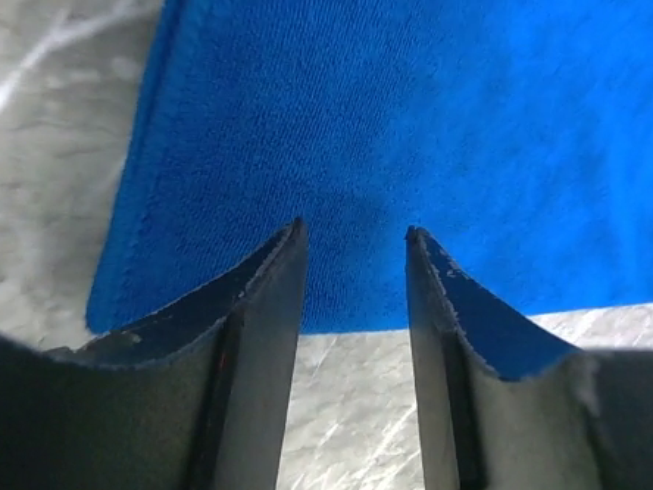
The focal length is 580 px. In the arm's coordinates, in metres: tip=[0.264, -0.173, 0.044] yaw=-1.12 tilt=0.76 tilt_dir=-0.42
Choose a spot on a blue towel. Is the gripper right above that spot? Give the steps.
Blue towel: at (419, 28)
Going straight down, the gripper lands at: (303, 198)
Error right in the image ≈ 0.040 m
Error up in the image ≈ 0.045 m
Image right, in the arm's axes = (cos(yaw), sin(yaw)) = (cos(-1.12), sin(-1.12)) = (0.436, -0.900)
Image up, in the arm's axes = (-sin(yaw), cos(yaw)) = (0.900, 0.436)
Move = error right × image right + error up × image up = 0.040 × (0.436, -0.900) + 0.045 × (0.900, 0.436) = (0.058, -0.016) m
New position = tip + move = (0.264, -0.173) + (0.058, -0.016) = (0.322, -0.189) m
Distance to move = √(0.058² + (-0.016)²) = 0.060 m
Lined up (within 0.02 m)? 0.060 ≥ 0.02, so no
